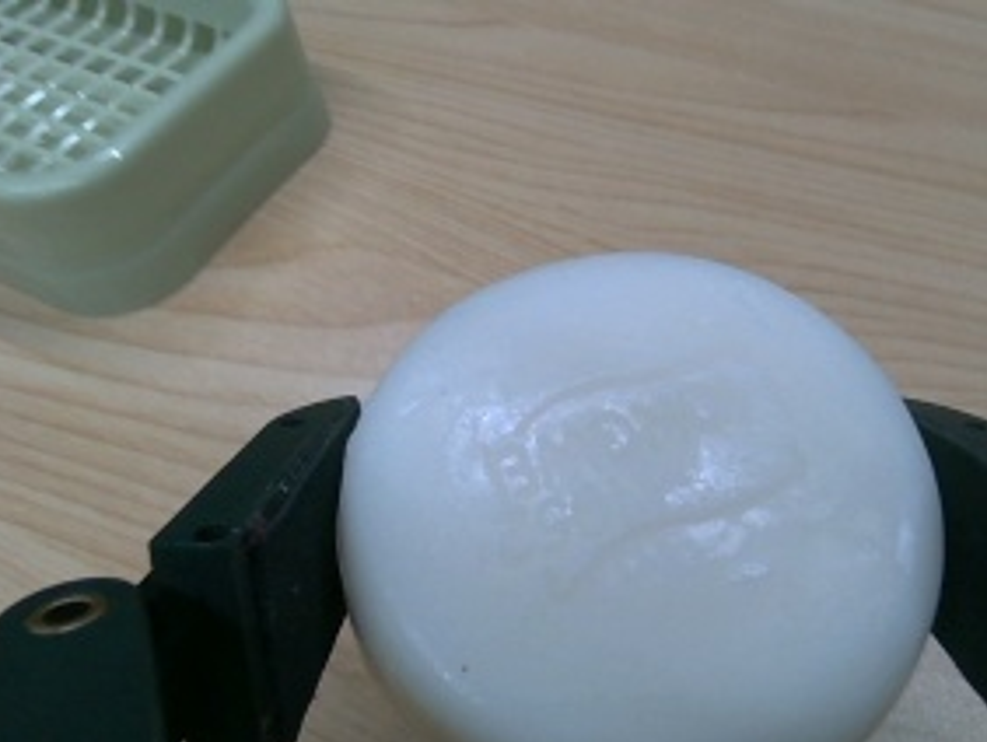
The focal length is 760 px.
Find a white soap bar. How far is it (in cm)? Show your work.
Pixel: (638, 512)
Edge pixels: (341, 546), (939, 546)
Size in pixels = 939 - 341 = 598 px
Physical size ≈ 5.8 cm
Distance = focal length * physical size / size in pixels = 760 * 5.8 / 598 = 7.4 cm
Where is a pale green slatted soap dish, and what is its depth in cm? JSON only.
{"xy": [61, 134], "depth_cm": 17.6}
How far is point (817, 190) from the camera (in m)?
0.184
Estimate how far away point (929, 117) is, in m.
0.198
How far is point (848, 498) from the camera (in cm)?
7.2
